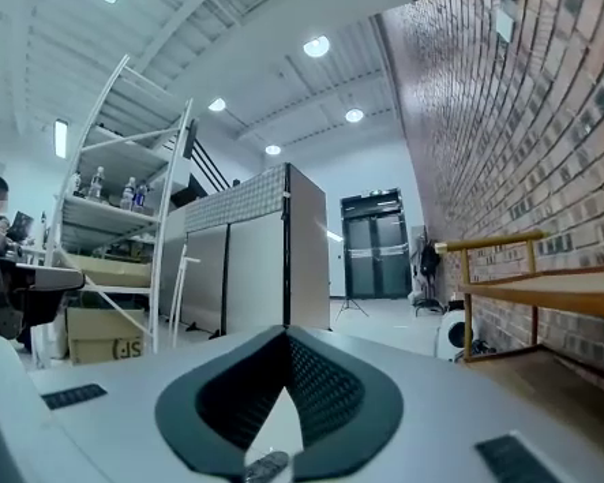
### Camera-to-point at <115, 262> range?
(1) 4.10 m
(2) 1.87 m
(3) 0.85 m
(4) 0.39 m
(3) 0.85 m

### How far apart are the point at <390, 188> and the point at <255, 107> in real space, point to point?
(1) 1.24 m
(2) 0.63 m
(3) 4.88 m
(4) 2.46 m
(3) 4.88 m

### What is the distance between the point at <141, 195> and the point at <415, 264>, measured point to point?
(1) 38.29 m
(2) 3.99 m
(3) 8.48 m
(4) 18.02 m
(2) 3.99 m

### The point at <390, 188> is how far from the camera?
(1) 2.66 m
(2) 8.64 m
(3) 5.84 m
(4) 3.94 m
(3) 5.84 m

### In terms of depth, which comes first from the camera: the point at <336, 289> or the point at <141, 195>?
(1) the point at <336, 289>
(2) the point at <141, 195>
(2) the point at <141, 195>

